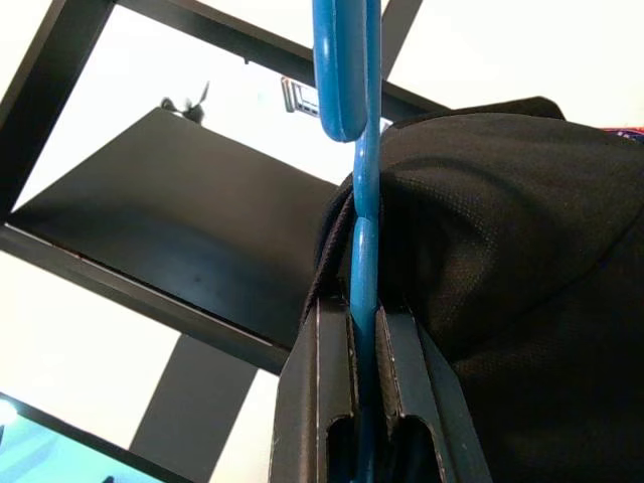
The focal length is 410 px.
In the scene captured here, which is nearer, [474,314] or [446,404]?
[446,404]

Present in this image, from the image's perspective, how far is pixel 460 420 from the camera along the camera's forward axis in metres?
0.07

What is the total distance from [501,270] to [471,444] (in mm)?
42

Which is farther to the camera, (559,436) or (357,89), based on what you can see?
(559,436)

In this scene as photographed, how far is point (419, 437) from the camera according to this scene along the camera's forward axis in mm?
65

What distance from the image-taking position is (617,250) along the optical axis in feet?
0.34

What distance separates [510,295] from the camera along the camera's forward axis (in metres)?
0.10

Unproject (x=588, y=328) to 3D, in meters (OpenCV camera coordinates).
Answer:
(0.066, 0.024, 0.101)

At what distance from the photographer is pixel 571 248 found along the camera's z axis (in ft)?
0.33

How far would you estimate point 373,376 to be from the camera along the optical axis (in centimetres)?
8.2

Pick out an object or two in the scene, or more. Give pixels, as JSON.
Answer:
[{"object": "blue hanger", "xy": [361, 201]}]

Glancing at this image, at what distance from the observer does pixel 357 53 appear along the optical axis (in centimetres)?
7.0

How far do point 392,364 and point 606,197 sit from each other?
79 millimetres

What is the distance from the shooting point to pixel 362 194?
3.56 inches

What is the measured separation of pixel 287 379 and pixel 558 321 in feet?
0.23

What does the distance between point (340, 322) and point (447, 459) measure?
0.03 meters

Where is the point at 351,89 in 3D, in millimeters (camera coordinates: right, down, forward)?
(5, -25, 73)
